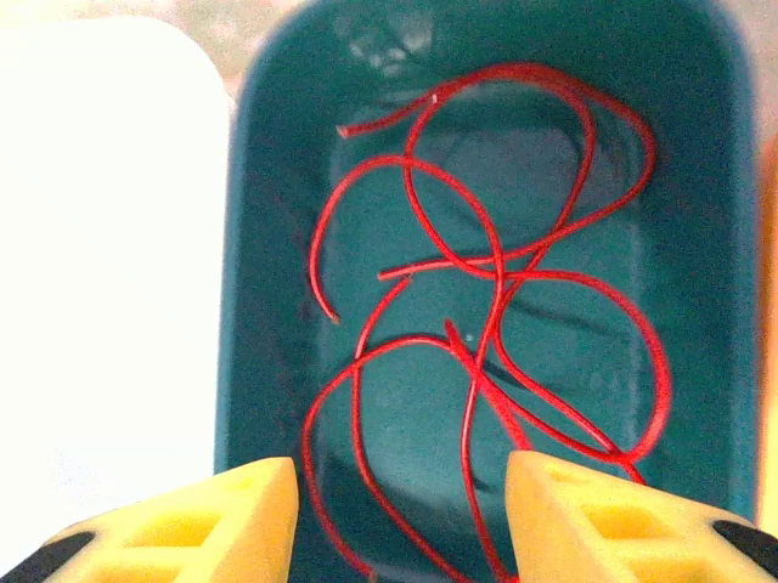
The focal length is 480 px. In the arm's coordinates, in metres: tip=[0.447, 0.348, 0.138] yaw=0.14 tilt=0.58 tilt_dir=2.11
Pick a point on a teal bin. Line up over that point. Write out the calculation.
Teal bin: at (249, 305)
Spot straight below the gripper: (467, 401)
Error right in the image: about -0.072 m
Error up in the image: about 0.041 m
Image right, in the arm's axes = (cos(yaw), sin(yaw)) = (cos(0.14), sin(0.14)) = (0.990, 0.140)
Image up, in the arm's axes = (-sin(yaw), cos(yaw)) = (-0.140, 0.990)
Move = error right * image right + error up * image up = -0.072 * (0.990, 0.140) + 0.041 * (-0.140, 0.990) = (-0.077, 0.031) m
New position = tip + move = (0.447, 0.348) + (-0.077, 0.031) = (0.370, 0.379) m
Distance to move = sqrt((-0.077)^2 + 0.031^2) = 0.083 m
Lined up before the move (within 0.02 m)? 0.083 >= 0.02, so no
